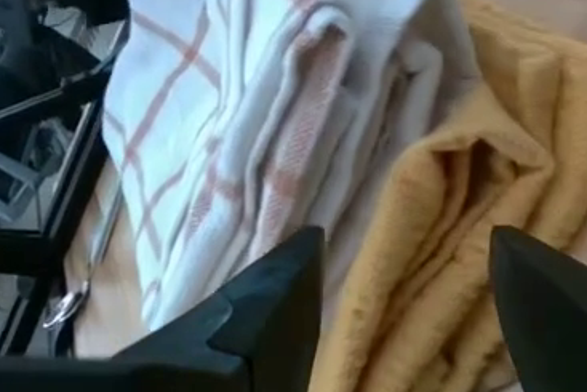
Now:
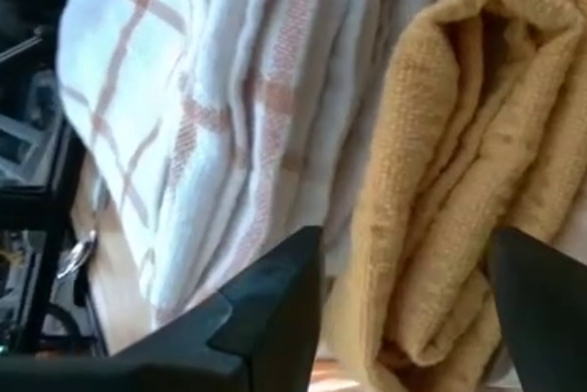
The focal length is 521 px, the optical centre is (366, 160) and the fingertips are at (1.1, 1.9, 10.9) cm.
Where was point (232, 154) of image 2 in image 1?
[240, 219]
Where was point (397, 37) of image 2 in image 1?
[396, 150]
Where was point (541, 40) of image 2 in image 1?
[519, 171]
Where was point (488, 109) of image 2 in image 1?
[467, 220]
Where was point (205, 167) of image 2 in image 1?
[217, 226]
